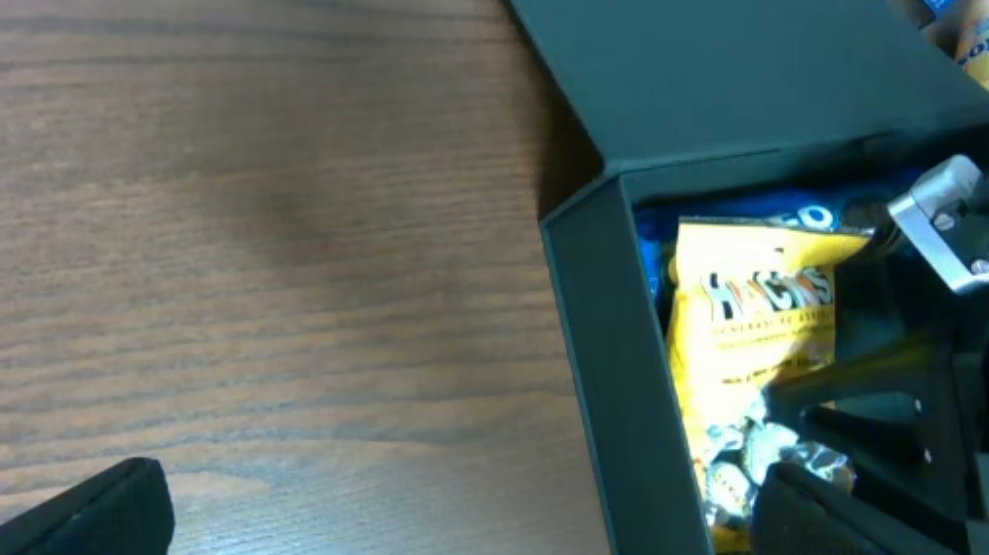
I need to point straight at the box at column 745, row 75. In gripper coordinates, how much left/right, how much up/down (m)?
right 0.132 meters, up 0.025 meters

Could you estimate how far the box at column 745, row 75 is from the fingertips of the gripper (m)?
roughly 0.264 meters

